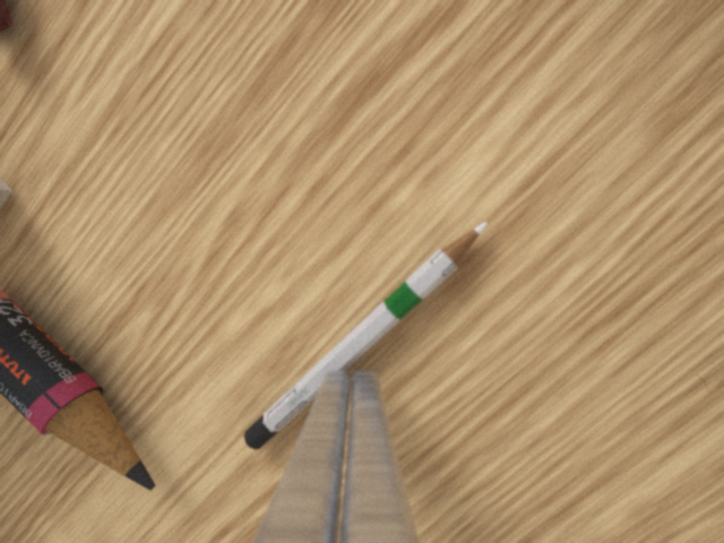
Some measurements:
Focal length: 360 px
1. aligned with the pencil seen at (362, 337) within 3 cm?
yes
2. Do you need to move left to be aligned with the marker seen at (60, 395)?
yes
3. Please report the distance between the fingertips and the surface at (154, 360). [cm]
7 cm away.
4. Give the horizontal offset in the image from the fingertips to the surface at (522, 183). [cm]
5 cm right.
